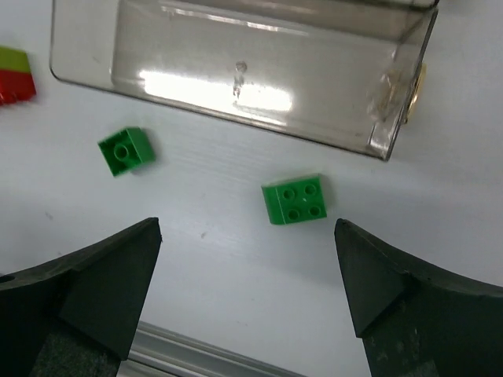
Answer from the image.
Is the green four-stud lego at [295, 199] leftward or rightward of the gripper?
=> With the gripper as reference, the green four-stud lego at [295, 199] sits to the right.
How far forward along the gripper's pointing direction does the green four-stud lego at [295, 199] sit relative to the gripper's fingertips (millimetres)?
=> Looking down the gripper's axis, the fingertips are behind the green four-stud lego at [295, 199] by 59 mm.
